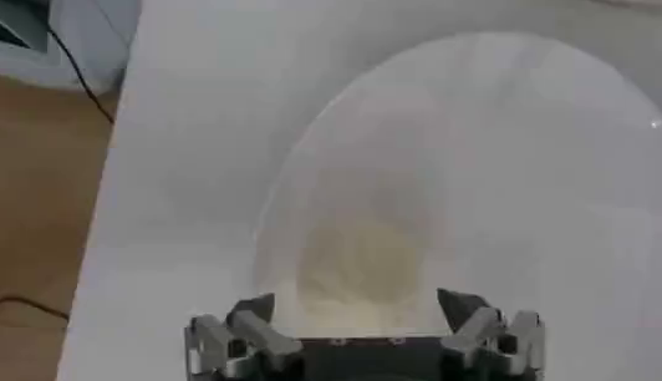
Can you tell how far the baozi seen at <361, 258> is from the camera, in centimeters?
About 26.1 centimeters from the camera.

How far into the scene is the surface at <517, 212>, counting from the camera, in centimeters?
It's about 27.3 centimeters away.

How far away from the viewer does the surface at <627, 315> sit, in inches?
It's roughly 11.2 inches from the lens.

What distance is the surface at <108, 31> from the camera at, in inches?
Its depth is about 27.9 inches.

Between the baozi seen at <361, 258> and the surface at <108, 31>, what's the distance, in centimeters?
It comes to 68.0 centimeters.

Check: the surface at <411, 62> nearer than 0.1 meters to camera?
nope

